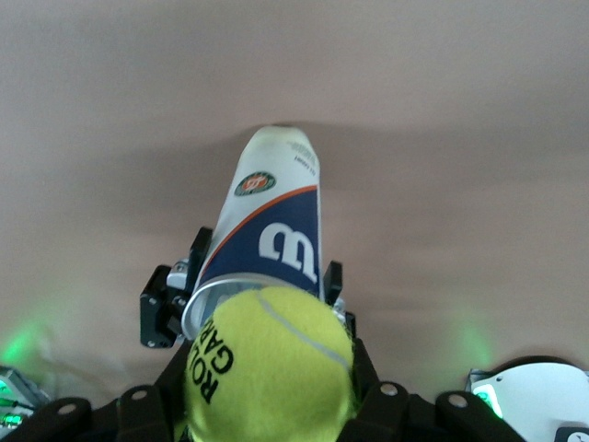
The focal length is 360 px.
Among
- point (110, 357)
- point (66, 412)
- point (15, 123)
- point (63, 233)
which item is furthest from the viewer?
point (110, 357)

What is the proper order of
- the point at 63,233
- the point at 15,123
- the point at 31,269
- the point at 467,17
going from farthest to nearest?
the point at 31,269 → the point at 63,233 → the point at 15,123 → the point at 467,17

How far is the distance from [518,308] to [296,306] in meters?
0.45

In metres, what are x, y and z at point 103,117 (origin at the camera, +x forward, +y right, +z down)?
(0.348, -0.190, -0.104)

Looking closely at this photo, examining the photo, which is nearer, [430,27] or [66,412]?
[66,412]

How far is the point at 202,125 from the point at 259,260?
222mm

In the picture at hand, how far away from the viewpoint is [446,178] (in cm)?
35.5

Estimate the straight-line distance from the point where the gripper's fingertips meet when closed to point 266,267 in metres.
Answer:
0.04

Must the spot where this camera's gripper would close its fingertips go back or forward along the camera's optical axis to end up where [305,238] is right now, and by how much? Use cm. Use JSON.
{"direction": "forward", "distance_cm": 3.1}

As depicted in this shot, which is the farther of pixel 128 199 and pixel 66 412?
pixel 128 199

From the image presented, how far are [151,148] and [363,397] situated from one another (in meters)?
0.33

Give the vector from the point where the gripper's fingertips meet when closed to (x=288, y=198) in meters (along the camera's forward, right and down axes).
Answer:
(0.057, 0.006, -0.075)

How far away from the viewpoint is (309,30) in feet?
0.93

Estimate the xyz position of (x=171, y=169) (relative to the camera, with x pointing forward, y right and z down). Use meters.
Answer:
(0.379, -0.133, -0.056)

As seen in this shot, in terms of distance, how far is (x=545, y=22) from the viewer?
0.876 feet

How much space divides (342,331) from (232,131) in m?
0.26

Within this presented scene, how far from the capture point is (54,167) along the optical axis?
0.39 m

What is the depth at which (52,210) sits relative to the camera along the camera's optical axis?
43.1cm

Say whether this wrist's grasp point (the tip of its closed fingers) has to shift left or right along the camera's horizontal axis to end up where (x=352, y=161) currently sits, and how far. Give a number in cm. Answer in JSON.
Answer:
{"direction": "right", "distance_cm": 6.7}

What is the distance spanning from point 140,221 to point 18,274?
246 mm

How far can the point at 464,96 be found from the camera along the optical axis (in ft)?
1.00

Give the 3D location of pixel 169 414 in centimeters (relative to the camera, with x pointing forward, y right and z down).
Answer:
(11.6, -4.2, 6.3)

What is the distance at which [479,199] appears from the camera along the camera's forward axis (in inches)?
14.45

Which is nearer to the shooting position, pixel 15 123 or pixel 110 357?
pixel 15 123

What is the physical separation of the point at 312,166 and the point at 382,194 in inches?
4.77

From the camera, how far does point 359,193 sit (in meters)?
0.38

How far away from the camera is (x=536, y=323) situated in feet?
1.57
